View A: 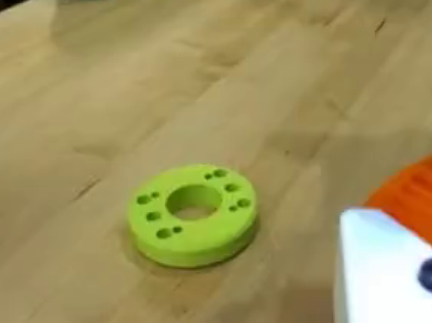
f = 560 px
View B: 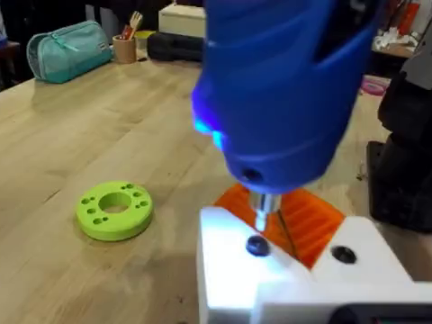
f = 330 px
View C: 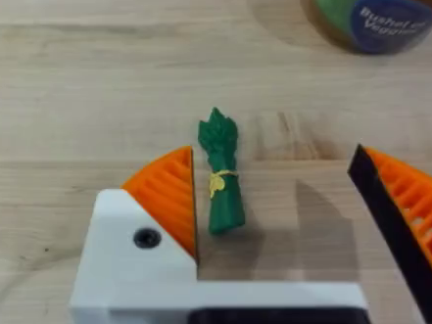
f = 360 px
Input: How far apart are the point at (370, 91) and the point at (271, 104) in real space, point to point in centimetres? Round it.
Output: 6 cm.
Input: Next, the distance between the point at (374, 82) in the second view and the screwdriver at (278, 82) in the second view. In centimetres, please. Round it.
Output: 87 cm.
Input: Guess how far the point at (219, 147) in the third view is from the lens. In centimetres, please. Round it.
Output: 21 cm.
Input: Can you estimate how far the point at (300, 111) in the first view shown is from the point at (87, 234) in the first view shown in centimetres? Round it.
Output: 22 cm.
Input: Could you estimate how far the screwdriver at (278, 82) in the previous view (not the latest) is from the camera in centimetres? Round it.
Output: 10 cm.
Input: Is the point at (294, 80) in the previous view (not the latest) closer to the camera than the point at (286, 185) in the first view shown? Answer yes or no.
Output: Yes.
